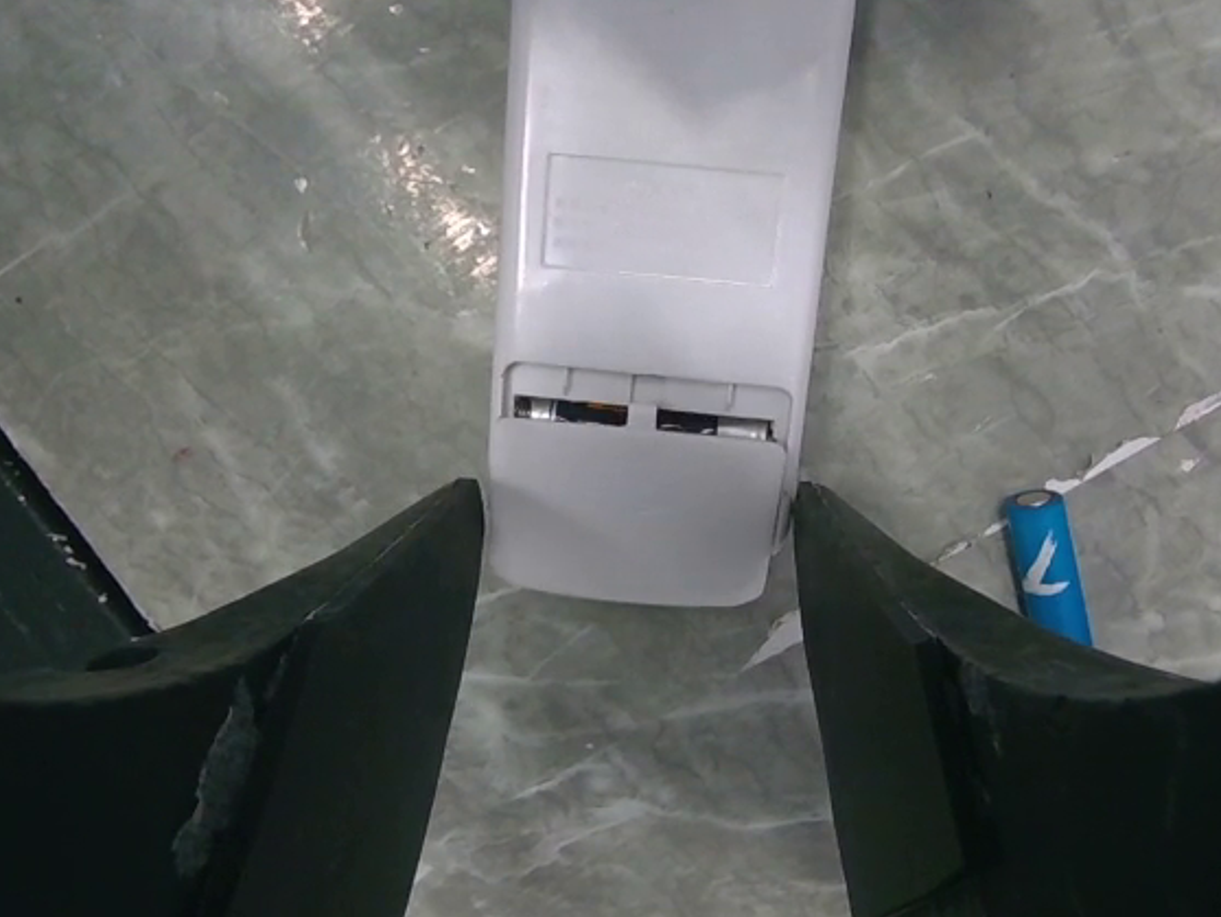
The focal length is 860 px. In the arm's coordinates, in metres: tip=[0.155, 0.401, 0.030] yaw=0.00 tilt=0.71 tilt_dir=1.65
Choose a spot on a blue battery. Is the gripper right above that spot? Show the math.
Blue battery: pixel (1038, 526)
Spot straight below the gripper: (632, 502)
Offset right in the picture ≈ 0.072 m
Offset up in the picture ≈ -0.006 m
Picture right, in the arm's axes = (cos(yaw), sin(yaw)) = (cos(0.00), sin(0.00)) = (1.000, 0.000)
Picture up, in the arm's axes = (-sin(yaw), cos(yaw)) = (0.000, 1.000)
Move = offset right × picture right + offset up × picture up = 0.072 × (1.000, 0.000) + (-0.006) × (0.000, 1.000) = (0.072, -0.006) m
Goal = tip + move = (0.155, 0.401) + (0.072, -0.006) = (0.227, 0.395) m
Distance to move = √(0.072² + (-0.006)²) = 0.072 m
Lined up (within 0.02 m)? 0.072 ≥ 0.02, so no
